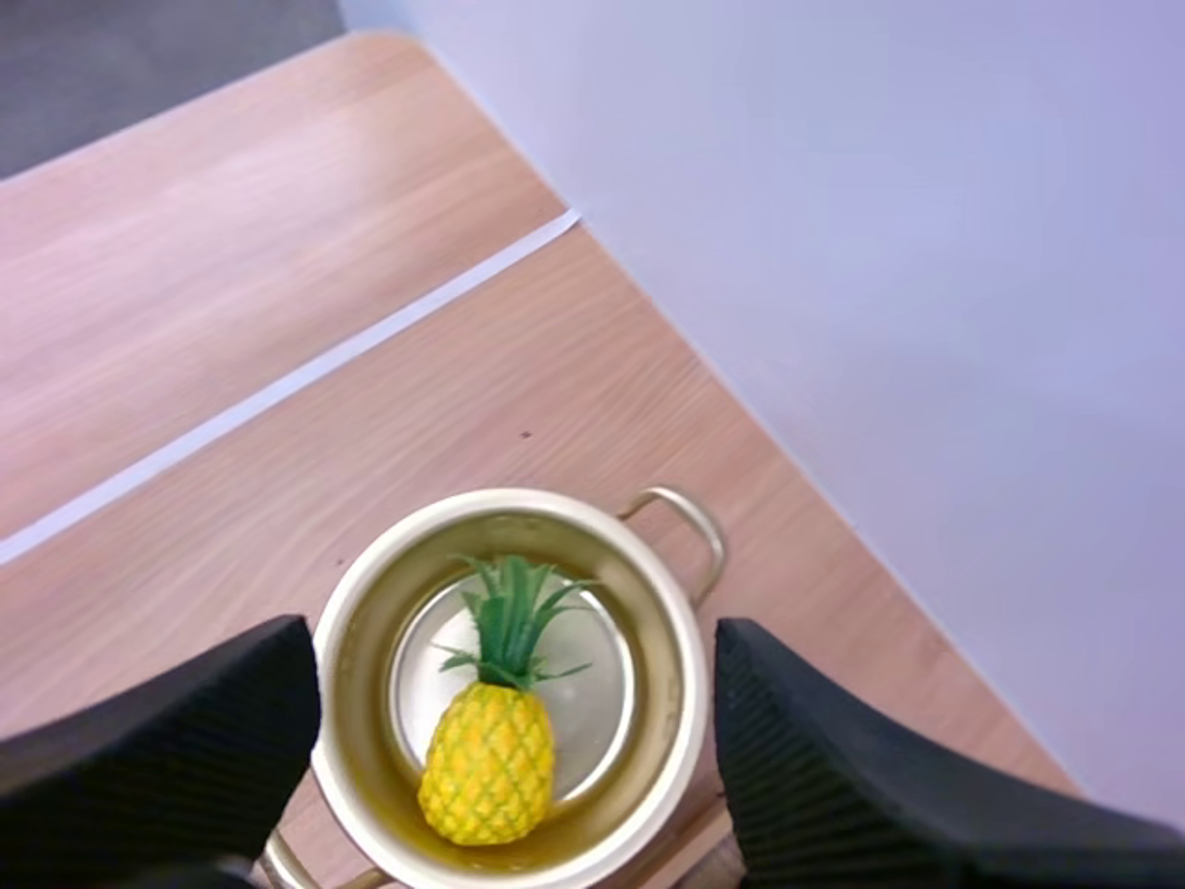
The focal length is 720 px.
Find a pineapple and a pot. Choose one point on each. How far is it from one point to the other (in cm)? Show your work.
Pineapple: pixel (491, 754), depth ≈ 28.8 cm
Pot: pixel (380, 634), depth ≈ 32.2 cm
Difference in the image plane ≈ 6.8 cm
Depth difference = 32.2 - 28.8 = 3.4 cm
Straight-line distance = √(difference in the image plane² + depth difference²) = √(6.8² + 3.4²) = 7.6 cm
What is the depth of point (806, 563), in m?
0.402
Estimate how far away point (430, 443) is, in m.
0.413
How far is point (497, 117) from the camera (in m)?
0.495
